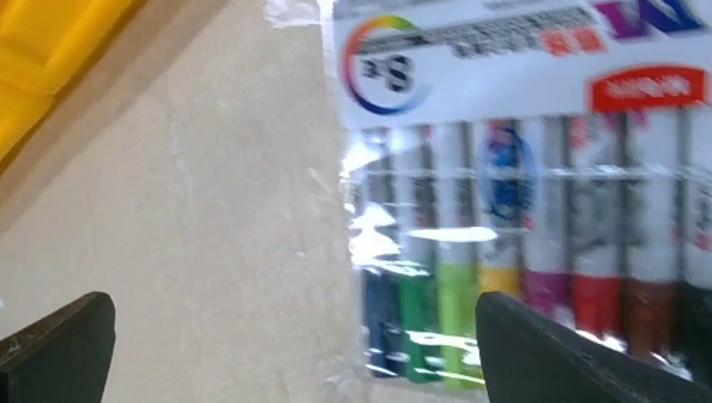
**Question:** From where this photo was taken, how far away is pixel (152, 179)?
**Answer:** Approximately 9.5 inches.

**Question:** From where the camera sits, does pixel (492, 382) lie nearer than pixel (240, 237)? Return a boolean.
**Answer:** True

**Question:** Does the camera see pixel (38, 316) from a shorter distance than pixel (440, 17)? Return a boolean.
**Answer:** False

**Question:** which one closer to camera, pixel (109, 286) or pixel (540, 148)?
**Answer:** Pixel (540, 148).

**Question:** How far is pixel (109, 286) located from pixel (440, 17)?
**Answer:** Approximately 7.7 inches.

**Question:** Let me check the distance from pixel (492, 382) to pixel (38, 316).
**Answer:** Approximately 10.6 inches.

